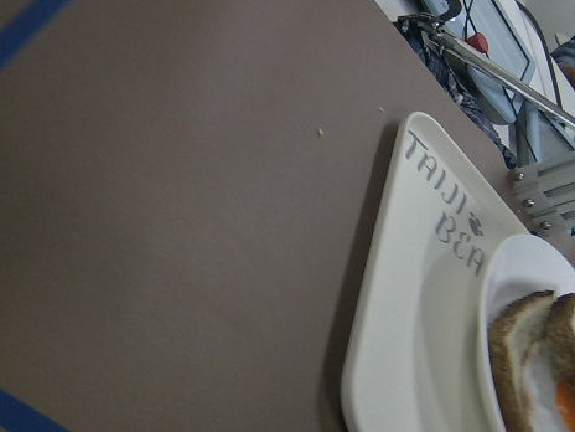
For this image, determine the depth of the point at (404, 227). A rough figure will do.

37 centimeters.

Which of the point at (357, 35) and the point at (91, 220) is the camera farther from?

The point at (357, 35).

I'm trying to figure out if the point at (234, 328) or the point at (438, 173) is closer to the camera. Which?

The point at (234, 328).

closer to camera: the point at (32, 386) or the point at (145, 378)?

The point at (32, 386).

